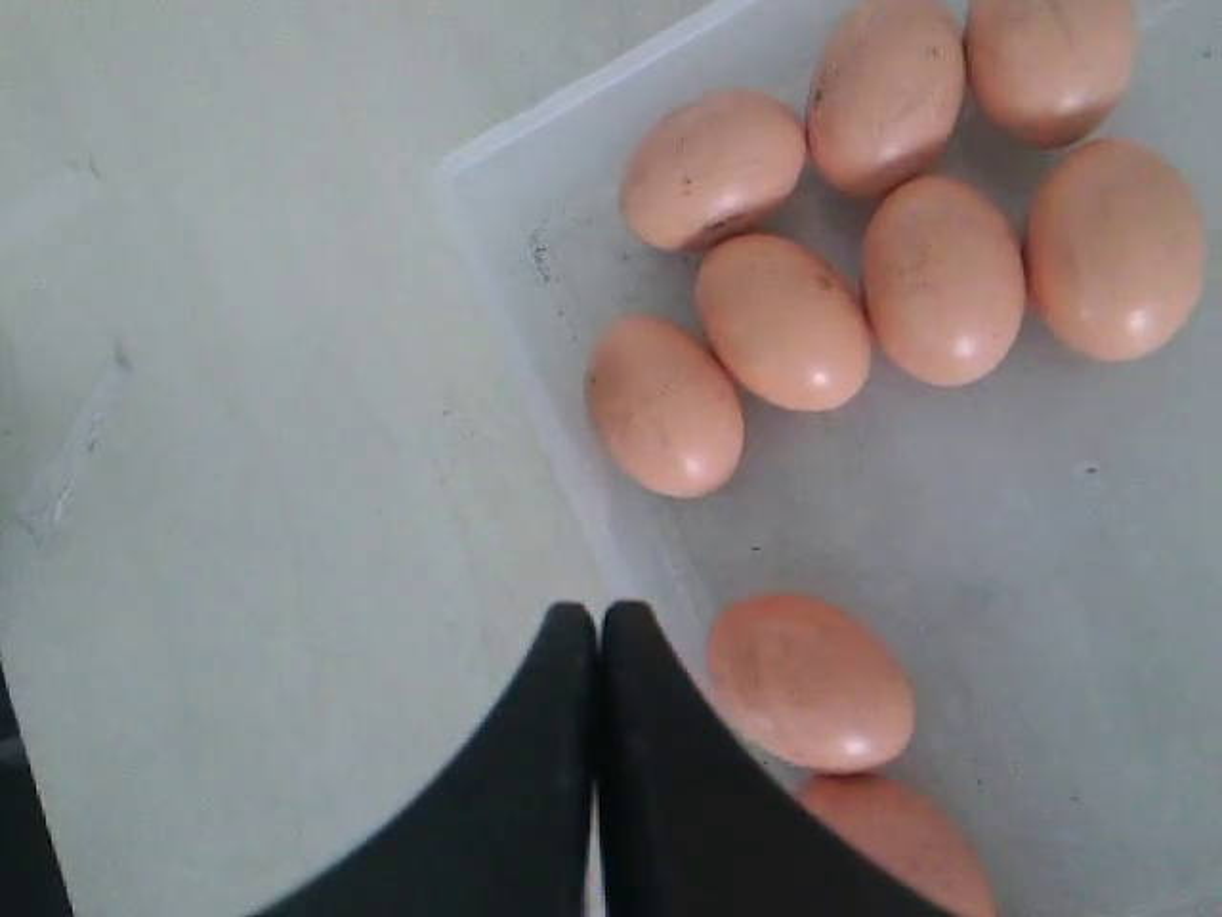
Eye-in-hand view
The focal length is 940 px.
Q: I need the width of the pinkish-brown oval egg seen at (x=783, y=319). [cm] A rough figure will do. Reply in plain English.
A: The physical width of the pinkish-brown oval egg seen at (x=783, y=319) comes out to 4 centimetres.
